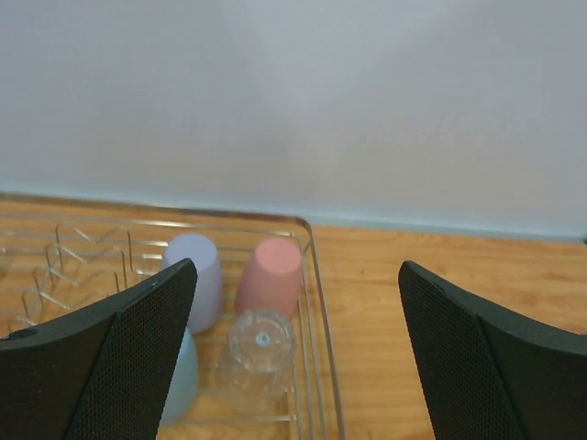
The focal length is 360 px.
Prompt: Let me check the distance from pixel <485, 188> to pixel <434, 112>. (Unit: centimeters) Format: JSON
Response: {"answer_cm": 21.2}

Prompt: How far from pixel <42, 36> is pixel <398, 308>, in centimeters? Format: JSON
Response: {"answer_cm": 57.6}

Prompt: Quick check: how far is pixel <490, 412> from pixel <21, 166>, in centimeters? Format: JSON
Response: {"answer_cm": 65.2}

